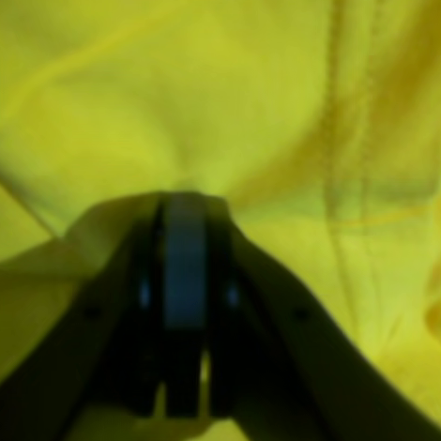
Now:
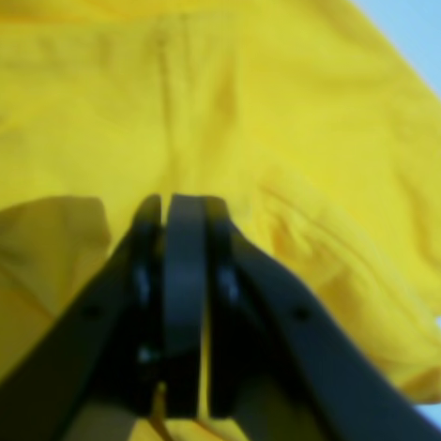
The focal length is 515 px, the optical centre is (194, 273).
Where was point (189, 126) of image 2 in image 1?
[373, 55]
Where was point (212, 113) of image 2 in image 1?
[412, 35]
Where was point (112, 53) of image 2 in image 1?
out of view
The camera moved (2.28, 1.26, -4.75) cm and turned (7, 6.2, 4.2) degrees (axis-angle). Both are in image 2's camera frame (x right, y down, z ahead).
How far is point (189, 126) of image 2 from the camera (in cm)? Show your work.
Same point in image 1: (373, 55)
Lens distortion: small
Corrected for the turn = (373, 55) rotated by (-7, -6.2, -4.2) degrees = (294, 121)
Shift in x = 294 - 189 = 105 px
Pixels from centre = 294 - 194 = 100 px
Depth = (focal length * move right - pixels from centre * move ahead) / shift = (515 * 2.28 - 100 * (-4.75)) / 105 = (1174.2 - (-475)) / 105 = 1649.2 / 105 = 15.7 cm
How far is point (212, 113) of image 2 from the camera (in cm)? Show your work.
Same point in image 1: (412, 35)
Lens distortion: small
Corrected for the turn = (412, 35) rotated by (-7, -6.2, -4.2) degrees = (326, 103)
Shift in x = 326 - 212 = 114 px
Pixels from centre = 326 - 194 = 132 px
Depth = (focal length * move right - pixels from centre * move ahead) / shift = (515 * 2.28 - 132 * (-4.75)) / 114 = (1174.2 - (-627)) / 114 = 1801.2 / 114 = 15.8 cm
